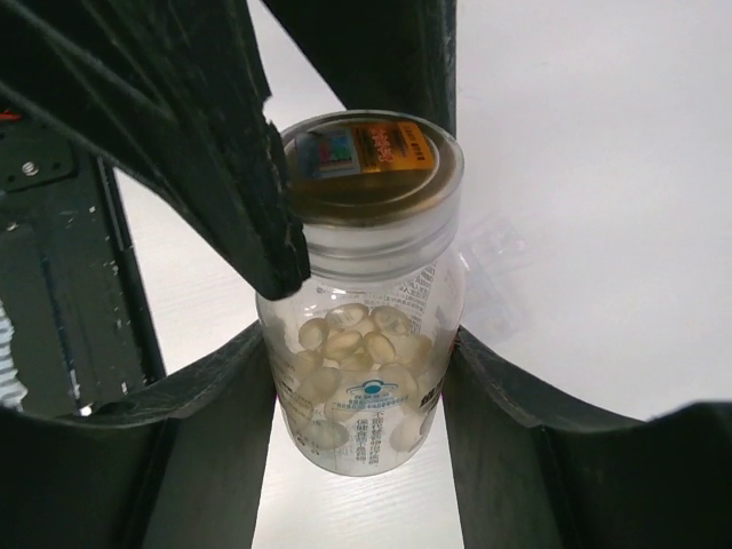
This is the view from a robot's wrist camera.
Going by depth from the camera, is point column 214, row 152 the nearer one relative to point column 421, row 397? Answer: yep
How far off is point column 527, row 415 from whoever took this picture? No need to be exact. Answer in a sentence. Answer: Looking through the camera, point column 527, row 415 is about 3 inches away.
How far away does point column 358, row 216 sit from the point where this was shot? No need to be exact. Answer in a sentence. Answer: From the viewpoint of this photo, point column 358, row 216 is 3 inches away.
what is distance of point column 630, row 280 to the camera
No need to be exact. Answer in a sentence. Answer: Along the camera's viewing axis, point column 630, row 280 is 15 inches out.
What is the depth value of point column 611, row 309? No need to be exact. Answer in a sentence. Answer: The image puts point column 611, row 309 at a depth of 15 inches.
